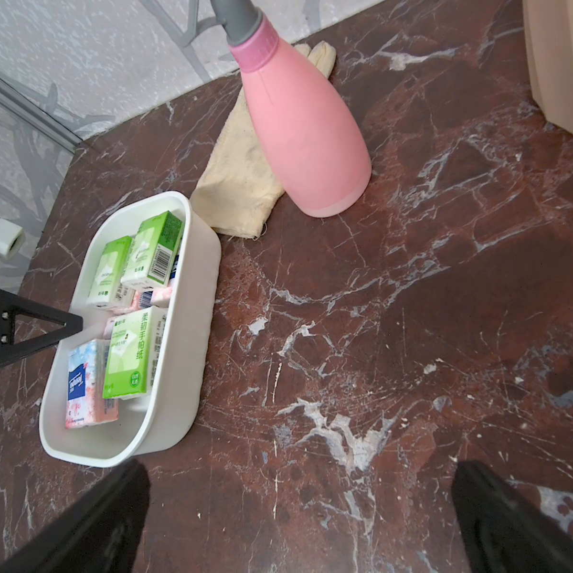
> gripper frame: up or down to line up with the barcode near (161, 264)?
For pointing at the barcode near (161, 264), the required vertical shift in the gripper frame is down.
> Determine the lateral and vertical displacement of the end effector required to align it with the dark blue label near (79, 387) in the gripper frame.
In the gripper's own frame, pointing the fingers straight at the dark blue label near (79, 387) calls for a shift of 8.5 inches to the left and 5.2 inches down.
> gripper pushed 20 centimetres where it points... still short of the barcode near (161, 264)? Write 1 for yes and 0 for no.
1
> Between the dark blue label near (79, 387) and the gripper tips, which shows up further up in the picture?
In the picture, the dark blue label near (79, 387) appears further up.
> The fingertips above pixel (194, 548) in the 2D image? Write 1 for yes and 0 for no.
1.
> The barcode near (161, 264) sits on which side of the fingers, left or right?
The answer is left.
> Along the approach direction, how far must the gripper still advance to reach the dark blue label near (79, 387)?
The dark blue label near (79, 387) is 6.8 inches ahead.
